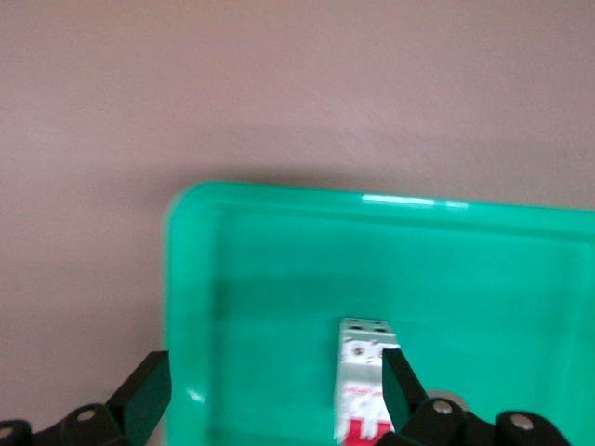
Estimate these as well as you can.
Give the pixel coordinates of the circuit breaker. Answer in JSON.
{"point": [364, 381]}
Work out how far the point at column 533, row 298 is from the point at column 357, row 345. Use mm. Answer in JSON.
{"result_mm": 141}
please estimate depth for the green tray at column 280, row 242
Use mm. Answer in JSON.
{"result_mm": 277}
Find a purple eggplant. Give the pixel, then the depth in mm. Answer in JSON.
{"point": null, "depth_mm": null}
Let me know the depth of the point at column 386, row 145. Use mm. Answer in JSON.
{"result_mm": 261}
